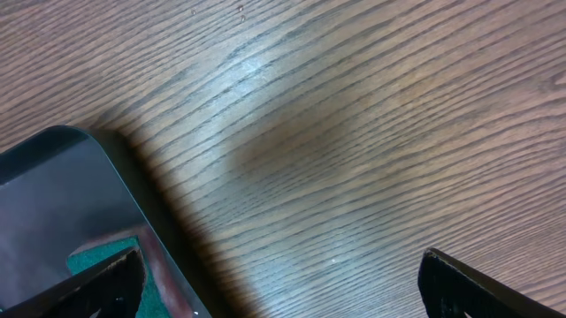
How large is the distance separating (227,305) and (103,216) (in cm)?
12.5

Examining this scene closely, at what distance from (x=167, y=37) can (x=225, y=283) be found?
0.197 meters

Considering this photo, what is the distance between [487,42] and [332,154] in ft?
0.441

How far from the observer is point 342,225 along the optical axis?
23.0 centimetres

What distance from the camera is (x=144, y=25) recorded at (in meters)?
0.196

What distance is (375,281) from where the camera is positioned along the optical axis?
0.794 ft

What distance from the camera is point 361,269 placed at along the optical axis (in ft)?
0.785

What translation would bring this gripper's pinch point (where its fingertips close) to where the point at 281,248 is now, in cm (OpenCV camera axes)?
(0.1, 3.9, 13.9)

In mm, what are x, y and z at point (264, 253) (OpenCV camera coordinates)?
(-13, 79, 235)

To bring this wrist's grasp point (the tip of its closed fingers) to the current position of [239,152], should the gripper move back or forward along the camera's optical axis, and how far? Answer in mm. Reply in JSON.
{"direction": "forward", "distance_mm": 121}

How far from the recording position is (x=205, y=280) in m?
0.225

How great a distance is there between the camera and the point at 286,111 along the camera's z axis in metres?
0.210

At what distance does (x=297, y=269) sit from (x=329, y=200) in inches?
2.60

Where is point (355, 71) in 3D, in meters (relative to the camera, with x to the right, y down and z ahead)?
(0.054, -0.062, 0.205)

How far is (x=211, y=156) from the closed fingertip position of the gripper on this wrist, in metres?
0.137

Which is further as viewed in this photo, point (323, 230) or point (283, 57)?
point (323, 230)

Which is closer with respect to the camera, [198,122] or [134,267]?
[134,267]

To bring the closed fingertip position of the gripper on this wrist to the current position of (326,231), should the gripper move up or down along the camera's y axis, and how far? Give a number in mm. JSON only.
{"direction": "down", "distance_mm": 25}

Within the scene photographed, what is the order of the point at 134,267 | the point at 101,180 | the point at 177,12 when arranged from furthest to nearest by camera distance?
the point at 101,180
the point at 177,12
the point at 134,267

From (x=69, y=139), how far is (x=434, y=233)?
0.286 meters

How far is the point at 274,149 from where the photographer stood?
21.6 cm

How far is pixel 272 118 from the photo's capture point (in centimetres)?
21.1

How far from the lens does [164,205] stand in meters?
0.221

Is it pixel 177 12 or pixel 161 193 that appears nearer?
pixel 177 12

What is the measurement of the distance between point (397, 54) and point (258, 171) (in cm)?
13.2

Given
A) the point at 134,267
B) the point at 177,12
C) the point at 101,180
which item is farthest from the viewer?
the point at 101,180

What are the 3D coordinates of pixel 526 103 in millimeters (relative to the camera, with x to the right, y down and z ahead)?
(183, -40, 212)
